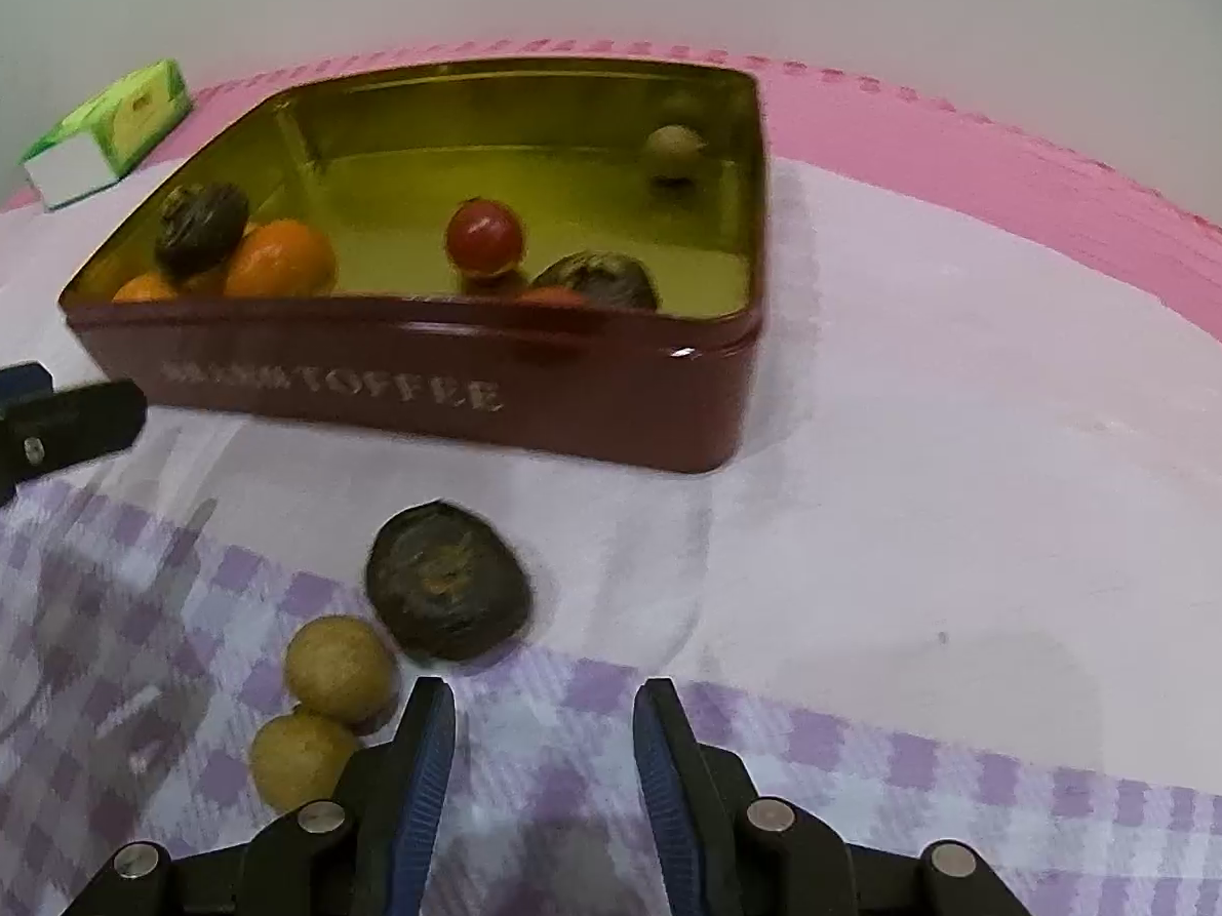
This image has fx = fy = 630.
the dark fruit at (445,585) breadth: 32 millimetres
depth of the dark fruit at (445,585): 131 millimetres
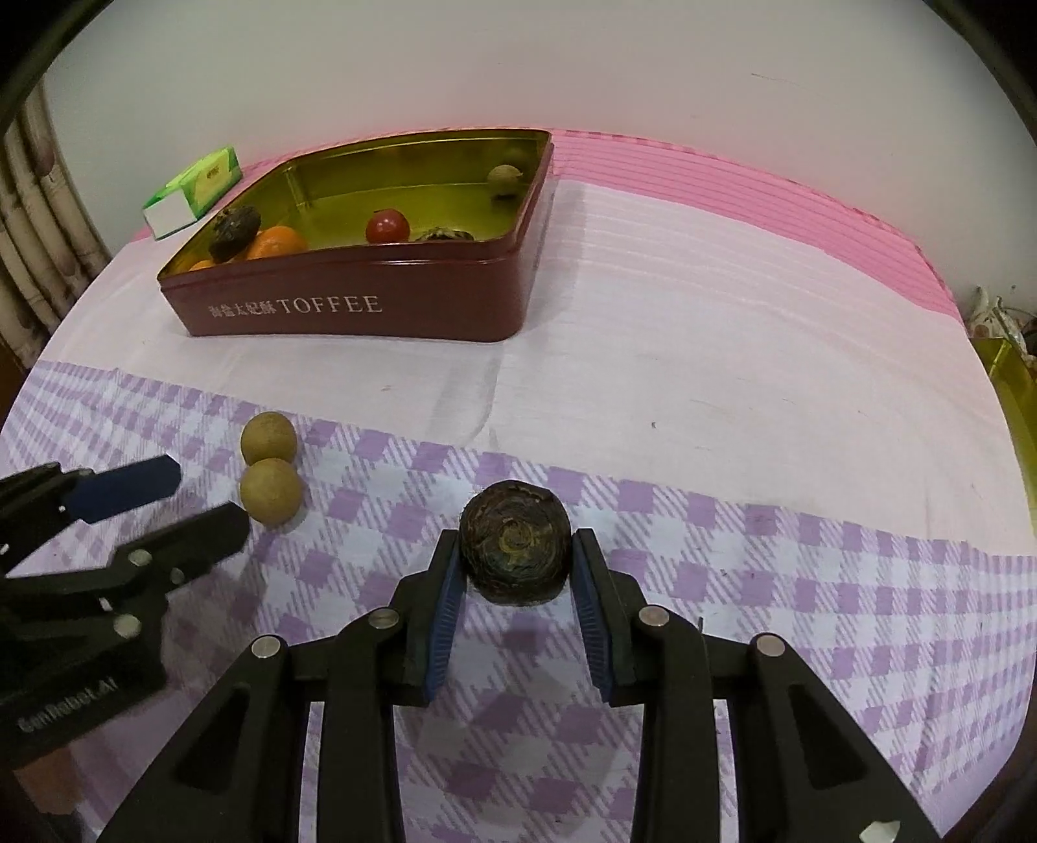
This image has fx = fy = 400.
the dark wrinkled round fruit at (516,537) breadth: 32 millimetres
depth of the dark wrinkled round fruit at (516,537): 109 millimetres
